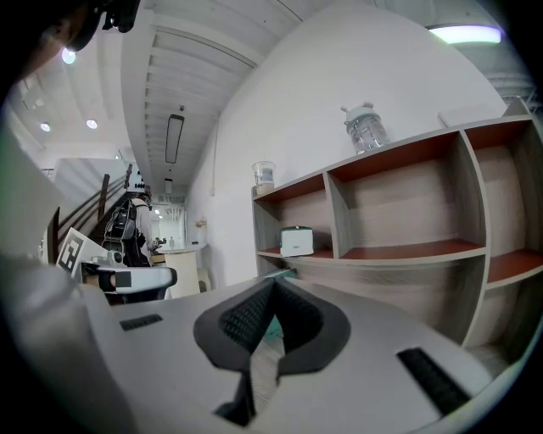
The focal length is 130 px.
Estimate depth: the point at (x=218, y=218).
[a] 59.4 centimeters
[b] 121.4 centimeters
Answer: b
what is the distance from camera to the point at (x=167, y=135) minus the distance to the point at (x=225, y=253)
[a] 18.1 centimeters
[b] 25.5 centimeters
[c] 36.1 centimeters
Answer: b
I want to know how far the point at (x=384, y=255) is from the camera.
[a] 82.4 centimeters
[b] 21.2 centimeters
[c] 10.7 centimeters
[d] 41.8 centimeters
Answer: b
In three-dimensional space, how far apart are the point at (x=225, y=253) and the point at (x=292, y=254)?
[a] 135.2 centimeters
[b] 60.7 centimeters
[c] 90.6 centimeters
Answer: c
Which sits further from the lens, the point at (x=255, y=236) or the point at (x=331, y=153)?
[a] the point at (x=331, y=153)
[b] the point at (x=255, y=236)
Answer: b
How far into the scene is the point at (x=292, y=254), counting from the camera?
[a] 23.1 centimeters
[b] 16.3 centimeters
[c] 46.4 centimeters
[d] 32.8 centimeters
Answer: d
